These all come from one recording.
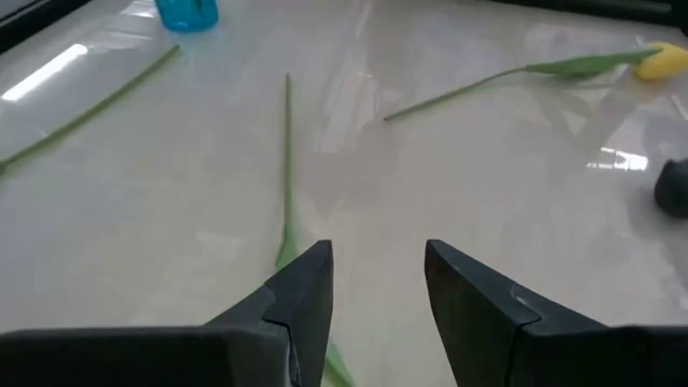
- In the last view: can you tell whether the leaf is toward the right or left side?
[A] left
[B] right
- [B]
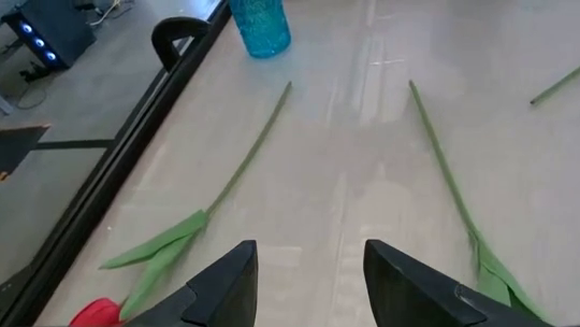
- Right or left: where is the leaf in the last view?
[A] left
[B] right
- [A]
